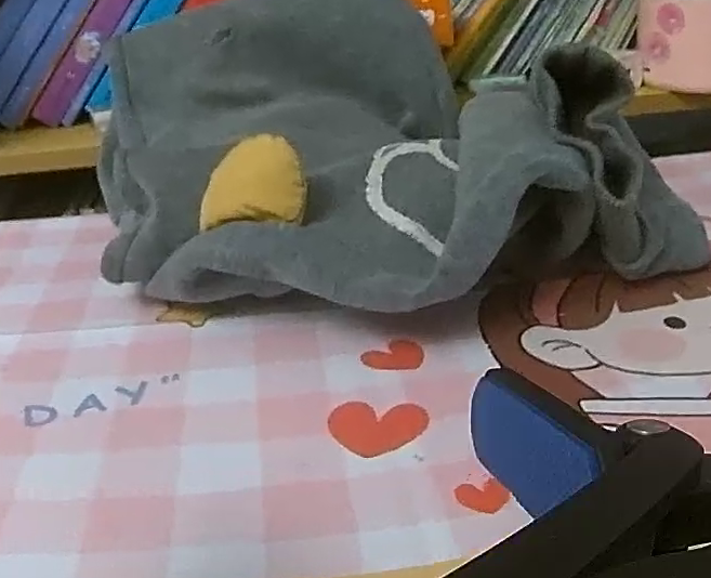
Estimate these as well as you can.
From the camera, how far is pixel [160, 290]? In this image, the depth of pixel [160, 290] is roughly 33.5 cm.
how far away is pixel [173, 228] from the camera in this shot Pixel [173, 228] appears at a camera distance of 33.0 cm.
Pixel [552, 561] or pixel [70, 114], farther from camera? When pixel [552, 561] and pixel [70, 114] are compared by camera distance, the farther is pixel [70, 114].
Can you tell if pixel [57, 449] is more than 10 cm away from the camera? Yes.
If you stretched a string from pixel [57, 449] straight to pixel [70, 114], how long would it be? The distance of pixel [57, 449] from pixel [70, 114] is about 34.9 cm.
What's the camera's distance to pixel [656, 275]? The depth of pixel [656, 275] is 35.7 cm.
